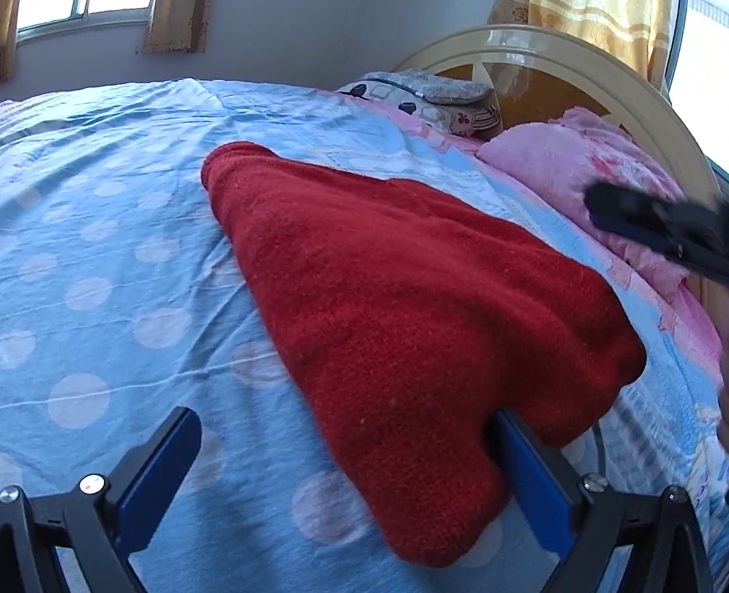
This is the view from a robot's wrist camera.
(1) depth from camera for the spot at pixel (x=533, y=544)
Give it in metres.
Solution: Around 0.106m.
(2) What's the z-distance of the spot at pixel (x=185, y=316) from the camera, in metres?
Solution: It's roughly 0.155m from the lens.
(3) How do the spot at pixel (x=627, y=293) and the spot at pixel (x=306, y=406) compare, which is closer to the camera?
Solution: The spot at pixel (x=306, y=406) sits closer.
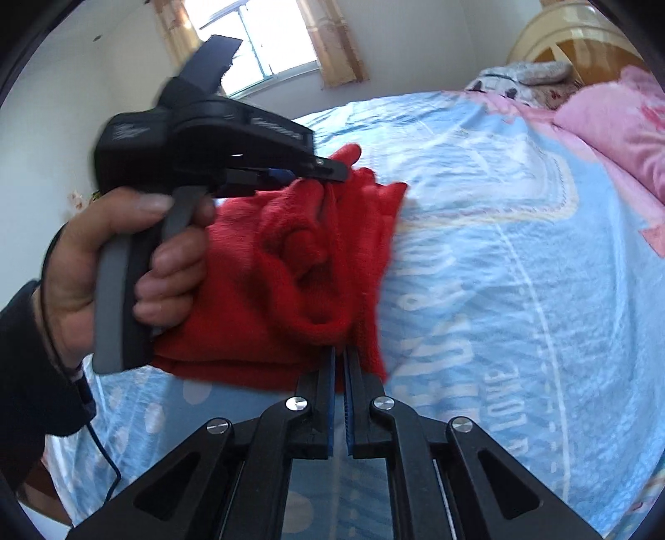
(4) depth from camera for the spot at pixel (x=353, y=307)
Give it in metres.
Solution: Around 0.120m.
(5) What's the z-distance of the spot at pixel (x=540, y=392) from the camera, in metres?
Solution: It's roughly 0.091m from the lens.
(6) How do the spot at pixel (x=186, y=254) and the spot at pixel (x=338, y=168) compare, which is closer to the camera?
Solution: The spot at pixel (x=186, y=254) sits closer.
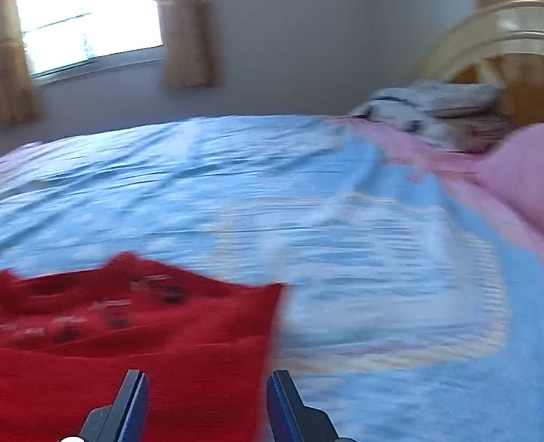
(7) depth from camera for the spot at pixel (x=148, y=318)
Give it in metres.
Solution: Around 0.237m.
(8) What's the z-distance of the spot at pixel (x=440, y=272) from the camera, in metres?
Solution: It's roughly 0.317m from the lens.
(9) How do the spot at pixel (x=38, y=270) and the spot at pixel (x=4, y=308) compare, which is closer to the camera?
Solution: The spot at pixel (x=4, y=308) sits closer.
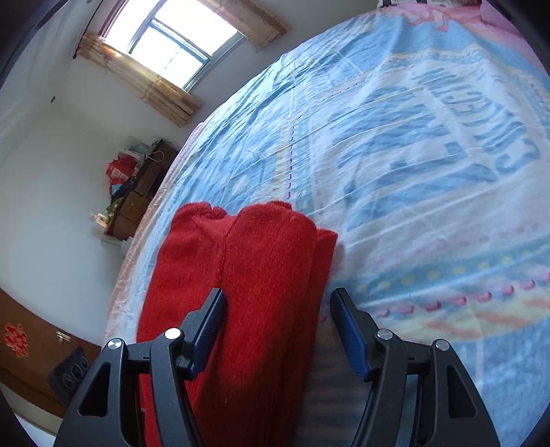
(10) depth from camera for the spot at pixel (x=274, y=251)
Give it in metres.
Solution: Around 0.113m.
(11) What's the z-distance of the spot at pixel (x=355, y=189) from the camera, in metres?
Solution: It's roughly 0.134m from the lens.
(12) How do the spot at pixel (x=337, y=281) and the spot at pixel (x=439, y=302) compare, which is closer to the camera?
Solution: The spot at pixel (x=439, y=302) sits closer.
